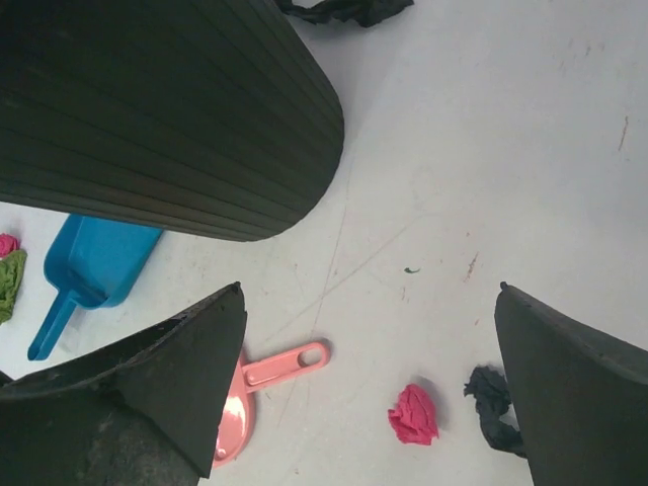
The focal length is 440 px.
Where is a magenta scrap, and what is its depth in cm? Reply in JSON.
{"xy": [414, 413], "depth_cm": 30.3}
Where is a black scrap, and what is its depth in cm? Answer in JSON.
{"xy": [491, 400], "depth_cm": 29.7}
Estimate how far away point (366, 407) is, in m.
0.334
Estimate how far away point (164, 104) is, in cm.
21.0
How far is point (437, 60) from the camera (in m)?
0.366
